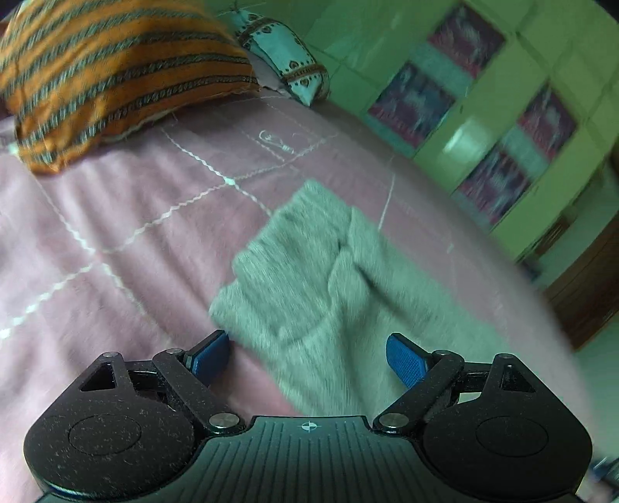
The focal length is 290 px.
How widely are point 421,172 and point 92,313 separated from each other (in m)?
1.022

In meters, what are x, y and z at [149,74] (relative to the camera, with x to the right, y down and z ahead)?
(-0.128, -0.154, 0.172)

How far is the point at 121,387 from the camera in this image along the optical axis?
0.063 m

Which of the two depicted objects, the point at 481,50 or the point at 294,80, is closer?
the point at 294,80

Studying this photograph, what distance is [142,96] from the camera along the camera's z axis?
17.4cm

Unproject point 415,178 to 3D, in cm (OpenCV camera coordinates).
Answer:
(29.2, -23.7, 73.1)

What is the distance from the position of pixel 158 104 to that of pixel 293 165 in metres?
0.164

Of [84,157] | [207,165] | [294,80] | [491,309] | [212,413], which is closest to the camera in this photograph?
[212,413]

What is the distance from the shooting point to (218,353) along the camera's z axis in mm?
106

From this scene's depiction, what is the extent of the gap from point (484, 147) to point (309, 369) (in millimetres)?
1799

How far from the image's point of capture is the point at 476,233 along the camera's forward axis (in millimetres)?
747

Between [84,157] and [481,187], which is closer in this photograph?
[84,157]

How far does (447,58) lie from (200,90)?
5.306 ft

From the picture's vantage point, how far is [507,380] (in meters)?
0.076

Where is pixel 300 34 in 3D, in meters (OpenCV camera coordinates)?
(-0.045, -1.272, 1.234)

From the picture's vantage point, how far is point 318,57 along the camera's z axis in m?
1.383

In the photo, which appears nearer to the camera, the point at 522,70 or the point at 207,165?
the point at 207,165

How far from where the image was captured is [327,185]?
32.3cm

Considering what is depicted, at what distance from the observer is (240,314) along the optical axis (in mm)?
122

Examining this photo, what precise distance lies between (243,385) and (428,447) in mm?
79

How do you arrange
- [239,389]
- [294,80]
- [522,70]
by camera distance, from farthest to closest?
[522,70], [294,80], [239,389]

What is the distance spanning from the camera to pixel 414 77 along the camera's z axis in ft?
4.289

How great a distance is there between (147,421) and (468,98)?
6.014 ft
